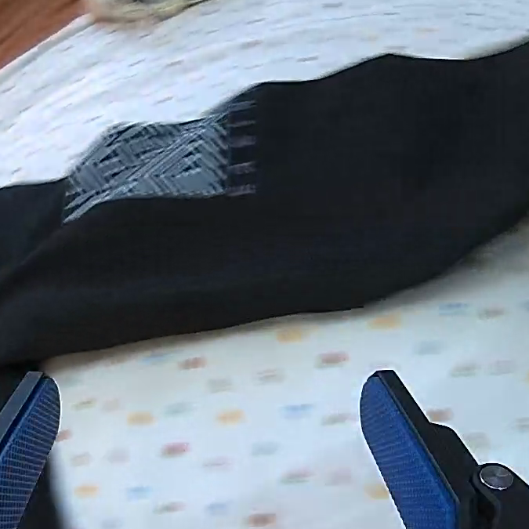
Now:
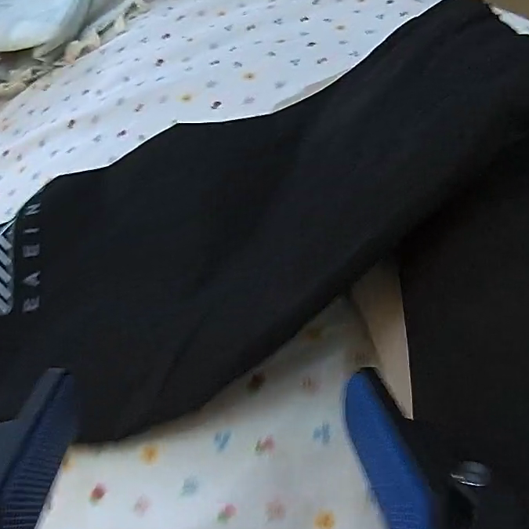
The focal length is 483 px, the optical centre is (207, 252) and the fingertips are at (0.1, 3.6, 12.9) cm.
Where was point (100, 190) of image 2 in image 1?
[314, 97]
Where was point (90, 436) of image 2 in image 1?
[318, 307]
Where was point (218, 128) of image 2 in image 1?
[424, 62]
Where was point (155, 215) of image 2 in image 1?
[378, 122]
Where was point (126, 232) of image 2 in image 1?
[350, 133]
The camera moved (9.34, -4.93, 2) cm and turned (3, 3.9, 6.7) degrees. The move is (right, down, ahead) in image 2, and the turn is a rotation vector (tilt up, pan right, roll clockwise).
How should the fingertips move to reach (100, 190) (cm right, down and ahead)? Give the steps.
In image 1: (314, 97)
Lens distortion: small
Corrected for the turn = (314, 97) rotated by (-3, -3.9, -6.7) degrees = (262, 117)
Disparity in x = 262 - 100 = 162 px
Pixels from centre = 262 - 207 = 55 px
Depth = (focal length * move right - pixels from centre * move ahead) / disparity = (483 * 9.34 - 55 * 2) / 162 = (4511.22 - 110) / 162 = 4401.22 / 162 = 27.2 cm
Right of the camera = (x - centre x) * depth / focal length = (100 - 207) * 27.2 / 483 = -6.0 cm
Down from the camera = (y - centre y) * depth / focal length = (190 - 252) * 27.2 / 483 = -3.5 cm
From the fingertips = (right, down, depth) - fingertips = (-6.0, -3.5, 27.2) - (0.1, 3.6, 12.9) = (-6.1, -7.1, 14.3) cm
Would closing now pinch that exact spot? no
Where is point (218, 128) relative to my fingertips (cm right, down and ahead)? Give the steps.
In image 1: (424, 62)
Lens distortion: too large to triangulate
Depth by eye: about 24.5 cm
Right of the camera: about 0.6 cm
Down from the camera: about -6.5 cm
From the fingertips = (right, down, depth) - fingertips = (0.6, -6.5, 24.5) - (0.1, 3.6, 12.9) = (0.5, -10.1, 11.6) cm
Would closing now pinch that exact spot? no
